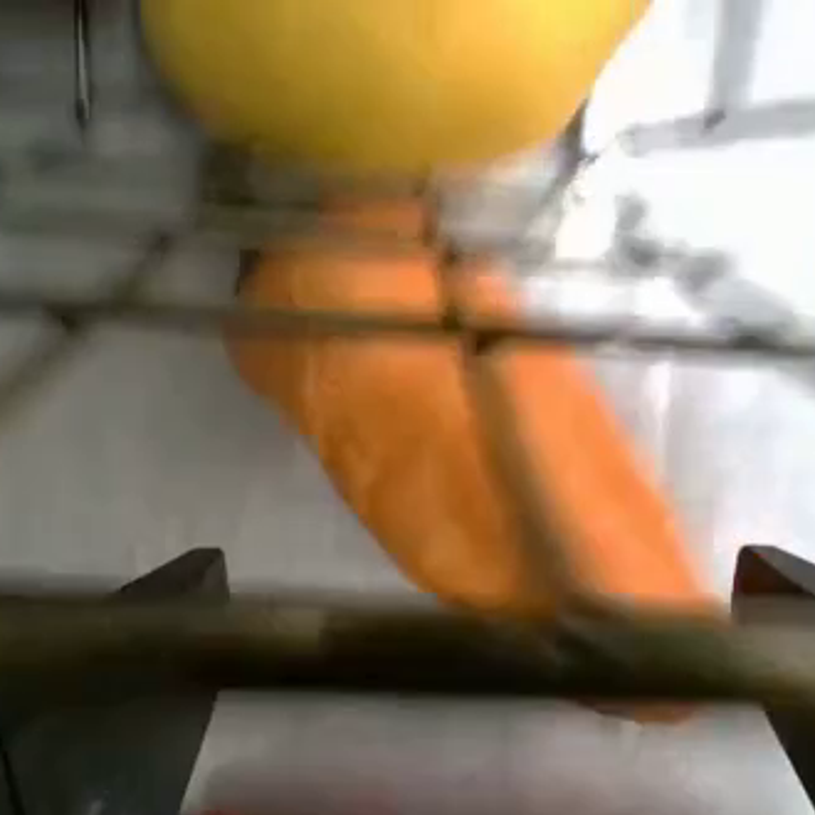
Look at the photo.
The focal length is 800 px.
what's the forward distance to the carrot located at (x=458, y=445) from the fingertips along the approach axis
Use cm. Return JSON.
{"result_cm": 2.5}
